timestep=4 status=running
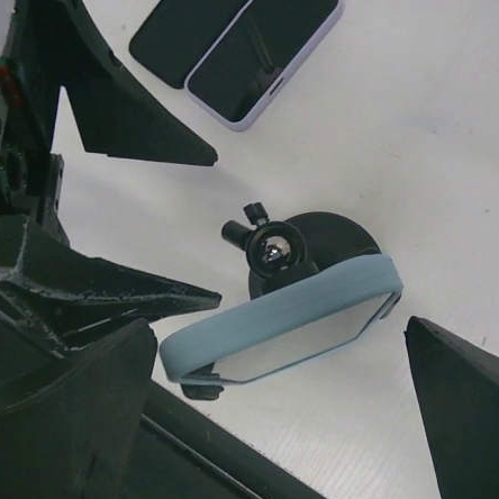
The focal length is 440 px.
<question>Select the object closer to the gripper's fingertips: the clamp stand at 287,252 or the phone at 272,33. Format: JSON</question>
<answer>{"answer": "clamp stand"}</answer>
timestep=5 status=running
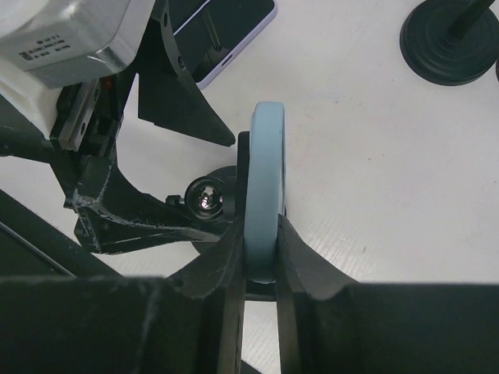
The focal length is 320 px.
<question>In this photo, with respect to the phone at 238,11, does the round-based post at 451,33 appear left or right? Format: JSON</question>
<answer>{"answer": "right"}</answer>
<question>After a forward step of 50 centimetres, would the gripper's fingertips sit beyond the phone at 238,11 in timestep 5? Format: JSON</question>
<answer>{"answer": true}</answer>
